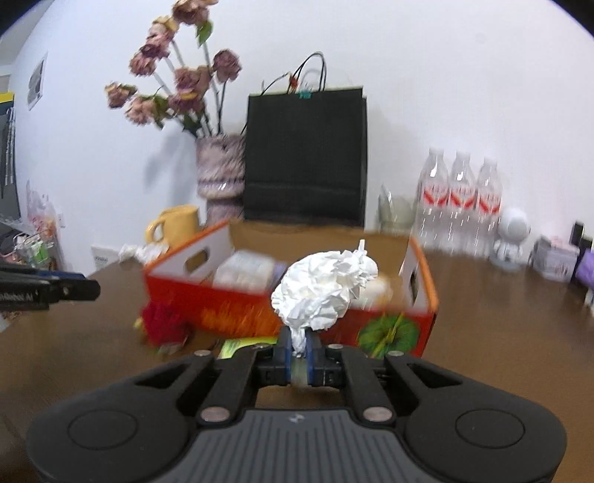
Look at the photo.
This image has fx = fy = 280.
Guess how far the spot at (523,302) is from the lens. -> 35.3 centimetres
Which of the spot at (107,250) and the spot at (294,228) is at the greater distance from the camera? -> The spot at (107,250)
need distance the spot at (146,114) to the spot at (107,250) -> 82.0 centimetres
